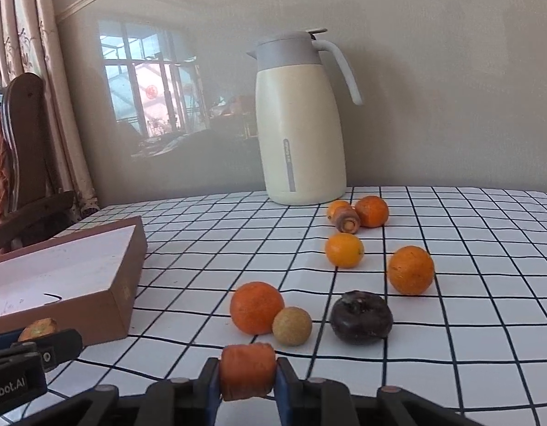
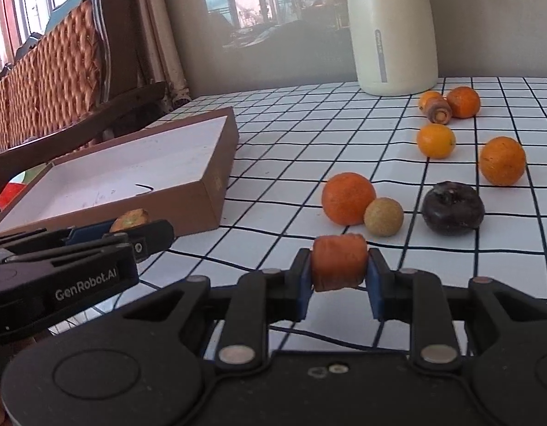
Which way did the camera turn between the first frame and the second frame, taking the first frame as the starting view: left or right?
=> left
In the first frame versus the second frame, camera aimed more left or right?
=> right
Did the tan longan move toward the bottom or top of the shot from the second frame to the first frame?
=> bottom
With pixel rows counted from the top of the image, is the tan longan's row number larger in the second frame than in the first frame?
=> no
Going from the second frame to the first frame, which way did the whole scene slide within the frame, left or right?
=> left
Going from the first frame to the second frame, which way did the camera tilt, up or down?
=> down
